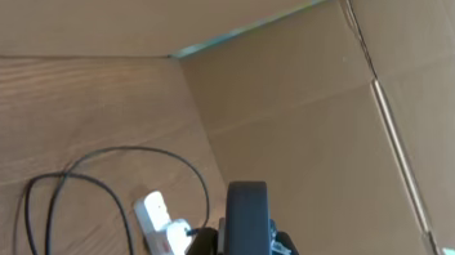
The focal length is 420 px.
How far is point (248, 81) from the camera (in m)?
1.04
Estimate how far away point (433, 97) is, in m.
0.94
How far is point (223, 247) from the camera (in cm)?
8.3
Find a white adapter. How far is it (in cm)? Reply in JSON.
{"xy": [165, 231], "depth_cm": 67.6}
